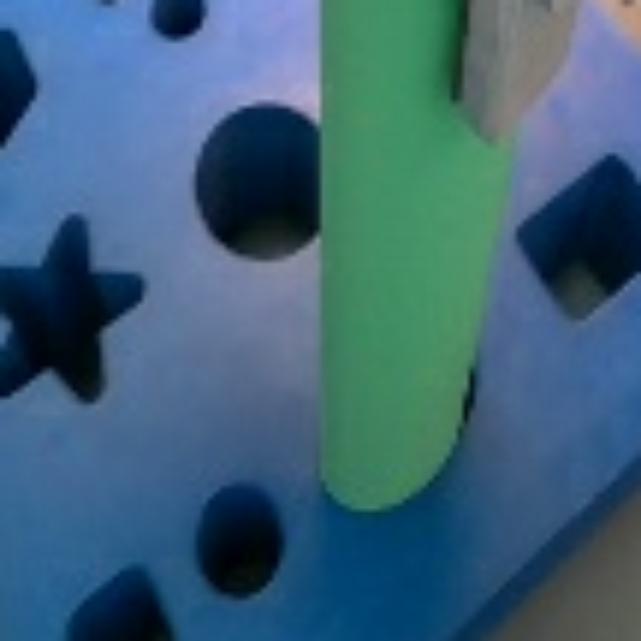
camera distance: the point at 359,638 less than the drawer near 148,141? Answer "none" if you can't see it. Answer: none
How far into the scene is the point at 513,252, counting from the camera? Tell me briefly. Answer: Close to 27.1 centimetres.
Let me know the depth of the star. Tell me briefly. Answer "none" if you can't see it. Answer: Approximately 29.1 centimetres.
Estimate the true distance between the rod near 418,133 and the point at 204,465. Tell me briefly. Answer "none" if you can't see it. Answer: roughly 12.0 centimetres
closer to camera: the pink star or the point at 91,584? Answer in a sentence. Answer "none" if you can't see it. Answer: none
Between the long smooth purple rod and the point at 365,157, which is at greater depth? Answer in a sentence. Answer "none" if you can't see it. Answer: none
